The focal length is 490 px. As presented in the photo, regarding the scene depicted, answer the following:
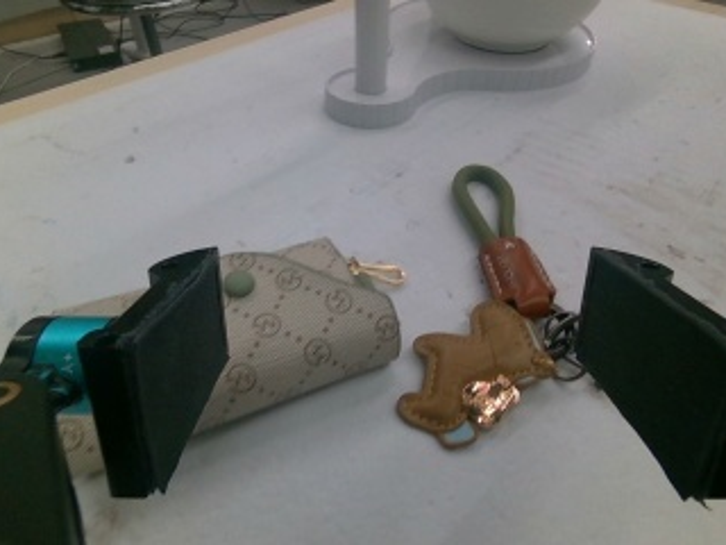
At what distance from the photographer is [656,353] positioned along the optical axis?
0.082 m

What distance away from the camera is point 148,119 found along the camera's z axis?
1.009 feet

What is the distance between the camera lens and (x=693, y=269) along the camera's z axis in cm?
22.2

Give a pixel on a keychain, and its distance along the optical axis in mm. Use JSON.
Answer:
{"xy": [491, 341], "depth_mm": 176}

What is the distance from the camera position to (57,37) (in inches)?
78.88

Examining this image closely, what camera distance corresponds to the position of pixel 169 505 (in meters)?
0.144

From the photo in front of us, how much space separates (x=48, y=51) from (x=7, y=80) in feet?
0.876

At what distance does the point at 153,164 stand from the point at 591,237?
232 mm

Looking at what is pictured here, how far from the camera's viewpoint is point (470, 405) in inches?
6.47

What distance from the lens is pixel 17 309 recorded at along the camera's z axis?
19.5cm

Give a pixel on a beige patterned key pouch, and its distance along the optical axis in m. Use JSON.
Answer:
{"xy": [296, 330], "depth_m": 0.156}

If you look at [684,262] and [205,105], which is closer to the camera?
[684,262]

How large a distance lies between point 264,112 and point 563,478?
264mm

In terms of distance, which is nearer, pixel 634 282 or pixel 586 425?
pixel 634 282

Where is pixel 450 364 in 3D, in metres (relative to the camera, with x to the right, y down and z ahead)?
(0.030, 0.032, 0.172)

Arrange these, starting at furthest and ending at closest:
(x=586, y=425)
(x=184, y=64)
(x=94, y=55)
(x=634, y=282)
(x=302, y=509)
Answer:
(x=94, y=55), (x=184, y=64), (x=586, y=425), (x=302, y=509), (x=634, y=282)

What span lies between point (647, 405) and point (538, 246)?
0.154m

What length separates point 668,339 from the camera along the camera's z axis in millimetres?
80

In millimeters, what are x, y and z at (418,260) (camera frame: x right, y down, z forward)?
(25, -6, 222)
